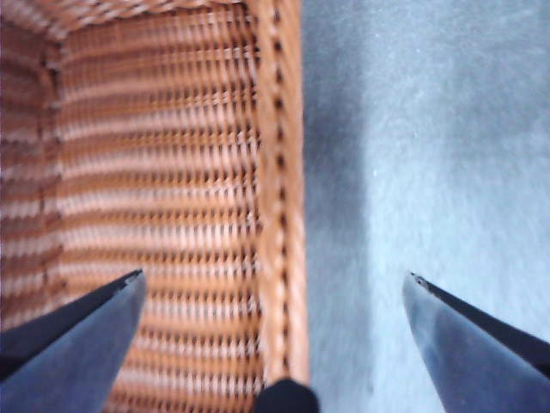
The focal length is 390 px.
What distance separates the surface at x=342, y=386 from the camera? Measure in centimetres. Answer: 7.0 cm
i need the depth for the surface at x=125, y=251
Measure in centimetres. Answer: 22.7 cm
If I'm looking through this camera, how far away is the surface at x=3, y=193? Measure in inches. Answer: 8.3 in
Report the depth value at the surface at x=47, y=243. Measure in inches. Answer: 9.2 in
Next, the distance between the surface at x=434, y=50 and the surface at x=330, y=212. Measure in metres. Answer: 0.093 m
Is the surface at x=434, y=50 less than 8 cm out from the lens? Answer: no
